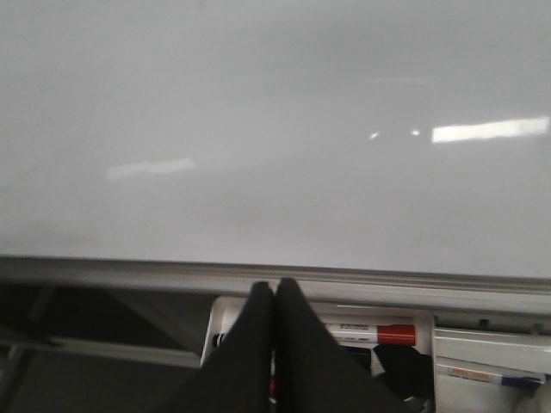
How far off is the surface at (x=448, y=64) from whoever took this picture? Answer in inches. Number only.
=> 7.6
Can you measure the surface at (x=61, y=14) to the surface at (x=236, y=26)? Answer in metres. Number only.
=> 0.108
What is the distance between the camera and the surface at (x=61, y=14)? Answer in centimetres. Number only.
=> 24.4
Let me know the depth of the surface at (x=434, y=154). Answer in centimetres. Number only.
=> 20.5
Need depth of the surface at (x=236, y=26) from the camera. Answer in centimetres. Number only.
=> 21.6
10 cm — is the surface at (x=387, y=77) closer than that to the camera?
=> no
